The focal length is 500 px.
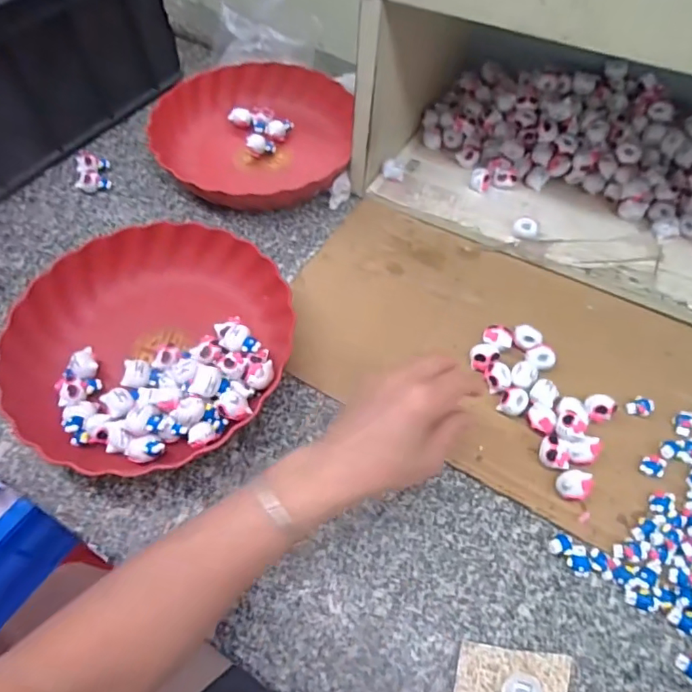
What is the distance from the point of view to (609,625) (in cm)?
36.3

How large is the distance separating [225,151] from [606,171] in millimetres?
451

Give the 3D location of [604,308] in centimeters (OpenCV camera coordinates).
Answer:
(25.7, -3.8, 49.8)

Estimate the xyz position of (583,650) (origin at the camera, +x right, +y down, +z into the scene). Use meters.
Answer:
(0.168, 0.216, 0.354)

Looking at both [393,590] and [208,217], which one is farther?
[208,217]

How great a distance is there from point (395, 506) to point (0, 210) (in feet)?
1.773

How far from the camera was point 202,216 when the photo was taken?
1.878 feet

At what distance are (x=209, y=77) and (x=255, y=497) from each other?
1.845 ft

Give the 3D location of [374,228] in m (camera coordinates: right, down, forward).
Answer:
(0.032, -0.132, 0.562)

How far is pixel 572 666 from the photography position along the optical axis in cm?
34.8

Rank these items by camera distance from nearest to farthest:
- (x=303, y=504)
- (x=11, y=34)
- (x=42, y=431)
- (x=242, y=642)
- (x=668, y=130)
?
(x=303, y=504), (x=242, y=642), (x=42, y=431), (x=11, y=34), (x=668, y=130)

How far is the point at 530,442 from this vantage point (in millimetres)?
423

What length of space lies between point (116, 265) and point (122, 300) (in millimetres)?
35

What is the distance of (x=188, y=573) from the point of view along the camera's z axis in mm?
288

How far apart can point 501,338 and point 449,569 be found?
20.7 cm

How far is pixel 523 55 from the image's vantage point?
64.7 centimetres

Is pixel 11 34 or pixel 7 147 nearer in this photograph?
pixel 11 34

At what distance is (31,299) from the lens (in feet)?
1.483

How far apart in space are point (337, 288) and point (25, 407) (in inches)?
11.56

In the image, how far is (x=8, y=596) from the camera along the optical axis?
55.5 cm

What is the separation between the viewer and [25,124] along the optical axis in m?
0.562

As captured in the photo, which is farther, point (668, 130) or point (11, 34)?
point (668, 130)

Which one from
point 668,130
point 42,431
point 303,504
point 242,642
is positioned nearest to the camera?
point 303,504
